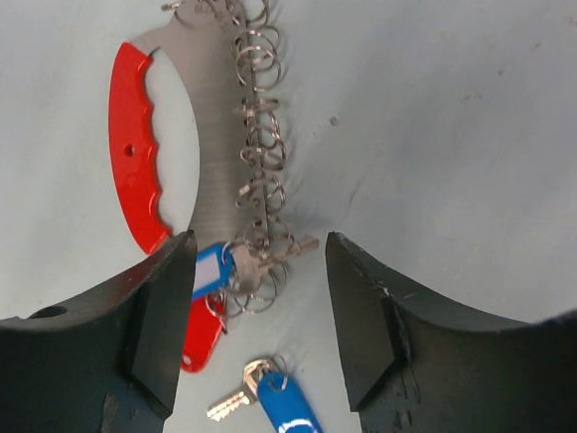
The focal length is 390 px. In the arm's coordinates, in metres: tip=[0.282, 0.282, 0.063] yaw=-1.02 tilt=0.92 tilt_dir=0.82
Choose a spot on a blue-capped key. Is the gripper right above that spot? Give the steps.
Blue-capped key: pixel (280, 395)
Spot straight below the gripper: (292, 229)
Offset right in the image ~ -0.006 m
Offset up in the image ~ -0.083 m
Image right, in the arm's axes = (cos(yaw), sin(yaw)) = (cos(-1.02), sin(-1.02)) = (0.523, -0.852)
Image up, in the arm's axes = (-sin(yaw), cos(yaw)) = (0.852, 0.523)
Move = offset right * image right + offset up * image up = -0.006 * (0.523, -0.852) + (-0.083) * (0.852, 0.523) = (-0.074, -0.038) m
New position = tip + move = (0.282, 0.282) + (-0.074, -0.038) = (0.208, 0.244) m
Length of the move = sqrt((-0.074)**2 + (-0.038)**2) = 0.083 m
Lined up (within 0.02 m)? 0.083 >= 0.02, so no
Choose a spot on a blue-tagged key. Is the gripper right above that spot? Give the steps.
Blue-tagged key: pixel (214, 266)
Spot straight below the gripper: (292, 229)
Offset right in the image ~ -0.040 m
Offset up in the image ~ -0.020 m
Image right, in the arm's axes = (cos(yaw), sin(yaw)) = (cos(-1.02), sin(-1.02)) = (0.523, -0.852)
Image up, in the arm's axes = (-sin(yaw), cos(yaw)) = (0.852, 0.523)
Move = offset right * image right + offset up * image up = -0.040 * (0.523, -0.852) + (-0.020) * (0.852, 0.523) = (-0.038, 0.024) m
New position = tip + move = (0.282, 0.282) + (-0.038, 0.024) = (0.244, 0.306) m
Length of the move = sqrt((-0.038)**2 + 0.024**2) = 0.045 m
Lined up (within 0.02 m)? 0.045 >= 0.02, so no
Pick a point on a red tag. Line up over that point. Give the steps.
Red tag: pixel (205, 329)
Spot straight below the gripper: (292, 229)
Offset right in the image ~ -0.047 m
Offset up in the image ~ -0.054 m
Image right, in the arm's axes = (cos(yaw), sin(yaw)) = (cos(-1.02), sin(-1.02)) = (0.523, -0.852)
Image up, in the arm's axes = (-sin(yaw), cos(yaw)) = (0.852, 0.523)
Move = offset right * image right + offset up * image up = -0.047 * (0.523, -0.852) + (-0.054) * (0.852, 0.523) = (-0.071, 0.012) m
New position = tip + move = (0.282, 0.282) + (-0.071, 0.012) = (0.211, 0.294) m
Length of the move = sqrt((-0.071)**2 + 0.012**2) = 0.072 m
Already lined up (within 0.02 m)? 0.072 >= 0.02, so no
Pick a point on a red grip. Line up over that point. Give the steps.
Red grip: pixel (132, 142)
Spot straight below the gripper: (292, 229)
Offset right in the image ~ -0.091 m
Offset up in the image ~ 0.047 m
Image right, in the arm's axes = (cos(yaw), sin(yaw)) = (cos(-1.02), sin(-1.02)) = (0.523, -0.852)
Image up, in the arm's axes = (-sin(yaw), cos(yaw)) = (0.852, 0.523)
Move = offset right * image right + offset up * image up = -0.091 * (0.523, -0.852) + 0.047 * (0.852, 0.523) = (-0.008, 0.102) m
New position = tip + move = (0.282, 0.282) + (-0.008, 0.102) = (0.274, 0.384) m
Length of the move = sqrt((-0.008)**2 + 0.102**2) = 0.102 m
Already lined up (within 0.02 m)? 0.102 >= 0.02, so no
